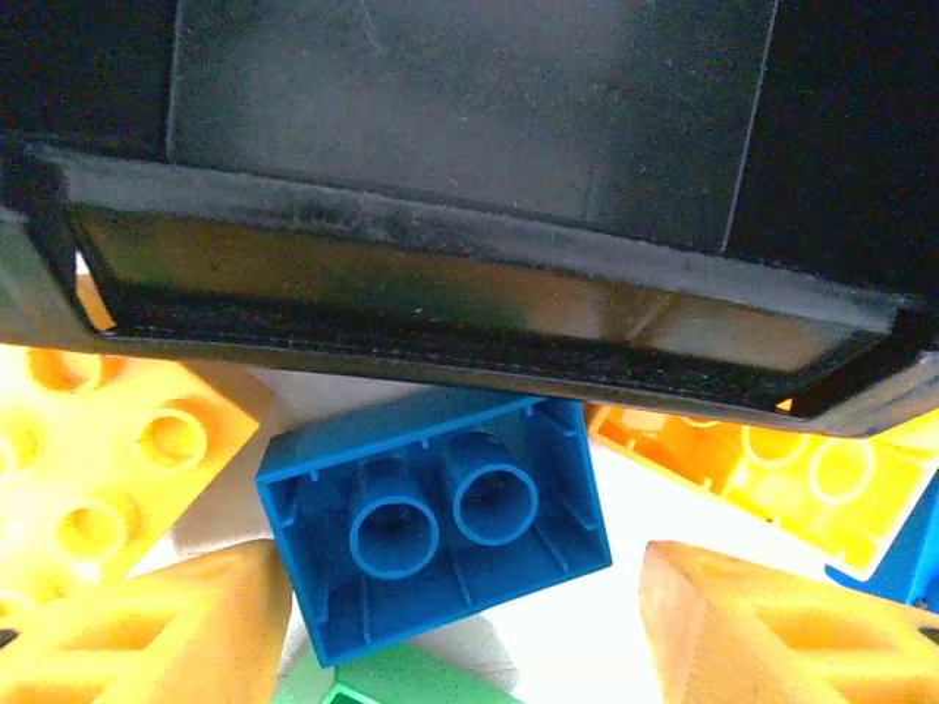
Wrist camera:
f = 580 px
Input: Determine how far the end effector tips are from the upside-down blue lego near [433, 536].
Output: 1.1 cm
